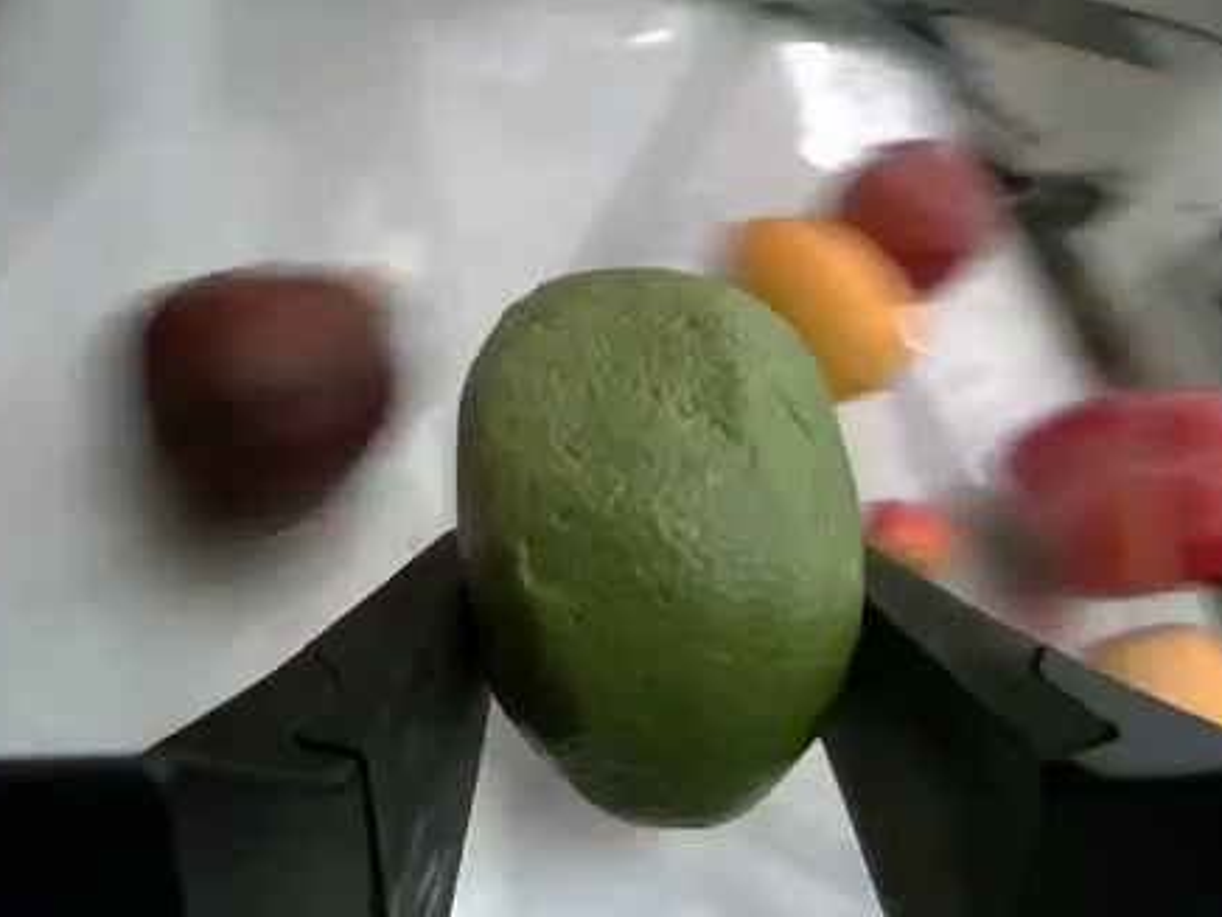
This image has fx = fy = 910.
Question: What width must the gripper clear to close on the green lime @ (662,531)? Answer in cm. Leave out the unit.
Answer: 3.7

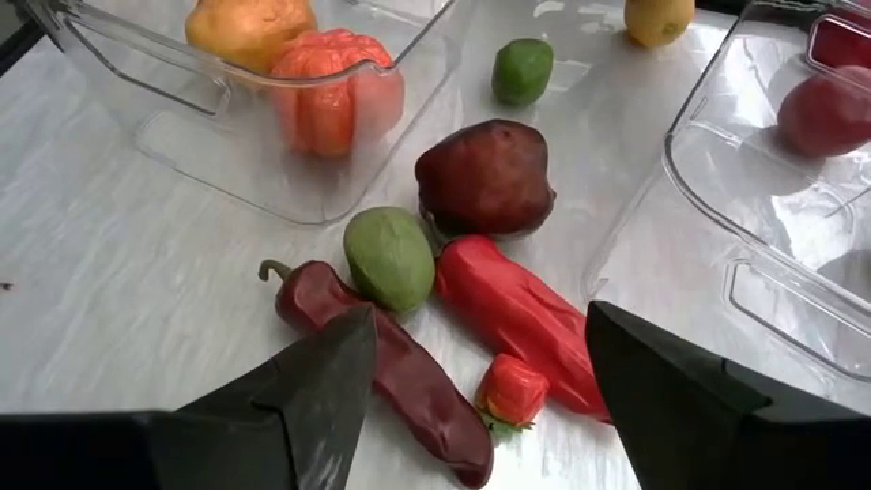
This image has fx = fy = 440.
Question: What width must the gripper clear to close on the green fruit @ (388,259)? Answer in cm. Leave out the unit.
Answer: 4.1

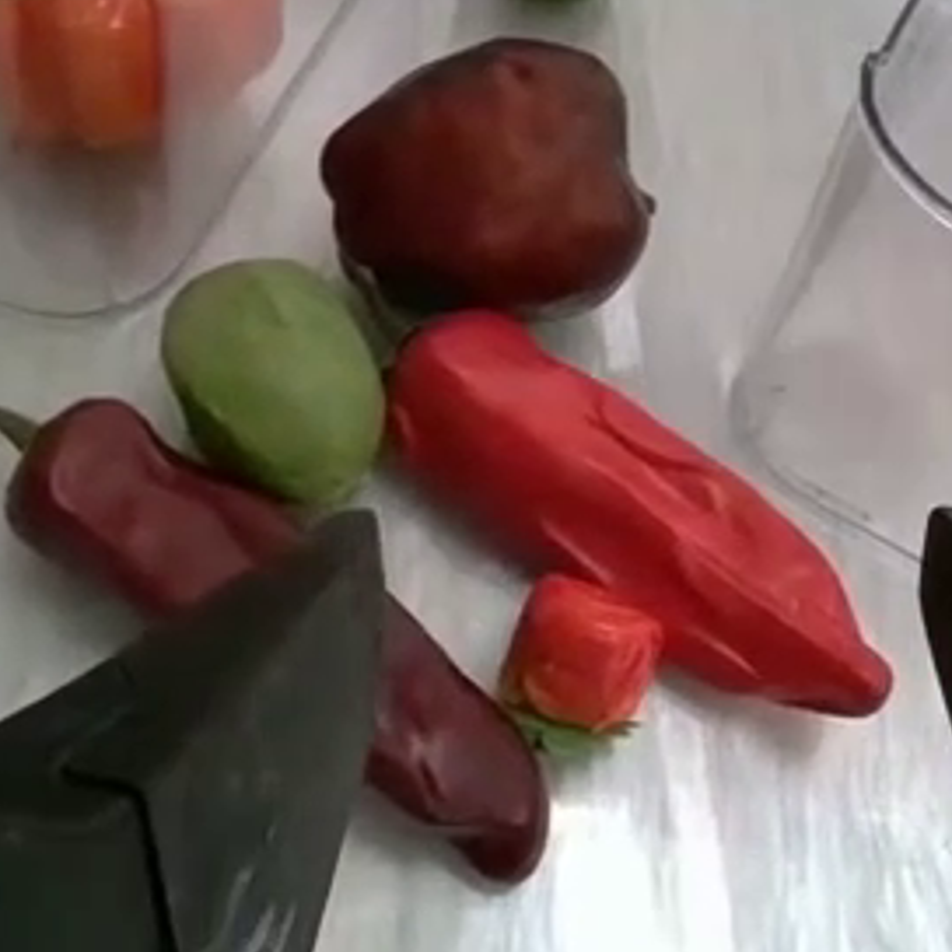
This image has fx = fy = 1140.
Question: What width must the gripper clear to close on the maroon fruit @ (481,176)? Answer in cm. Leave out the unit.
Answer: 6.9

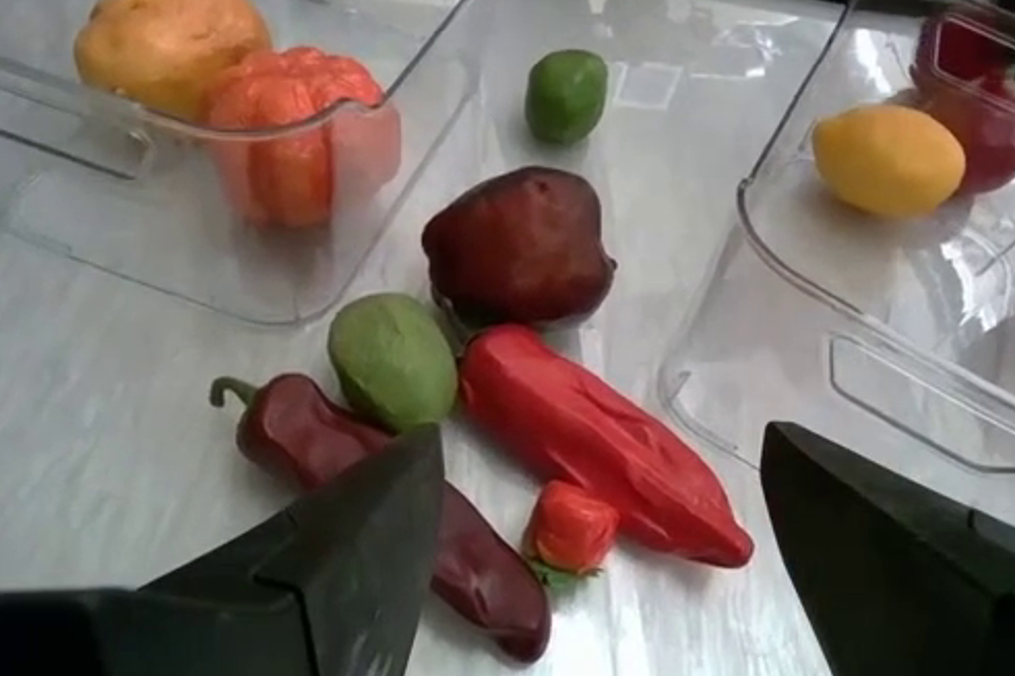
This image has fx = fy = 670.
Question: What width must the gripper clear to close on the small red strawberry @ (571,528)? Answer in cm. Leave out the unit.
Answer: 2.8

